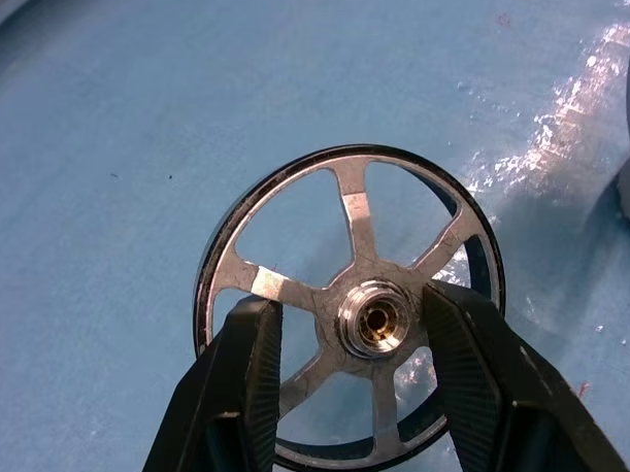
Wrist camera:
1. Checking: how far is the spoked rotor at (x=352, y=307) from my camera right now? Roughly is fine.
The distance between the lens and the spoked rotor at (x=352, y=307) is 4 in.
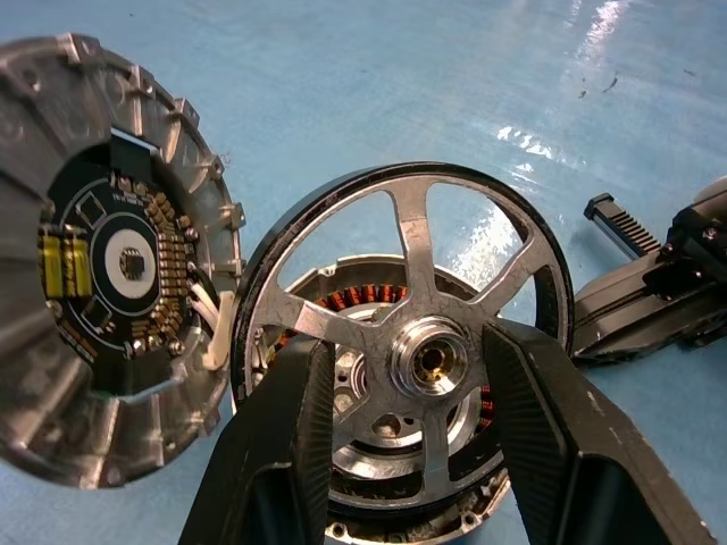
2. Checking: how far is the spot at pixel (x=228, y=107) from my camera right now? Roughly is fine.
The distance between the lens and the spot at pixel (x=228, y=107) is 11 in.
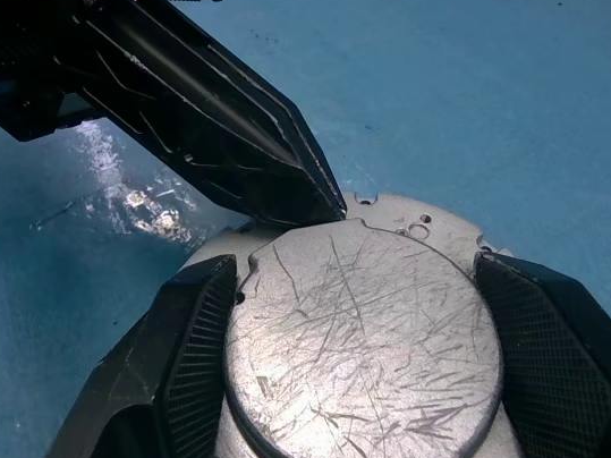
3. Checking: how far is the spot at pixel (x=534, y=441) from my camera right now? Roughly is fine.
The distance between the lens and the spot at pixel (x=534, y=441) is 3 in.
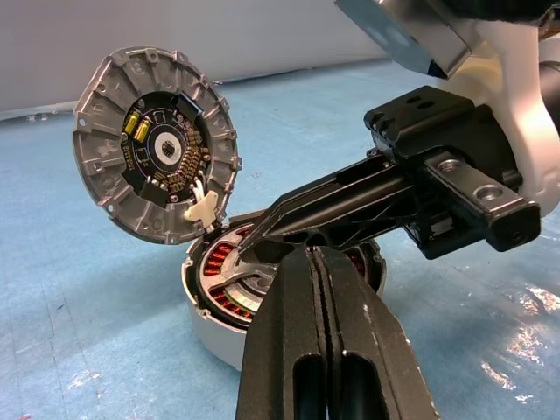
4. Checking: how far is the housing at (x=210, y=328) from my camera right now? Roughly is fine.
The distance between the lens and the housing at (x=210, y=328) is 5 in.
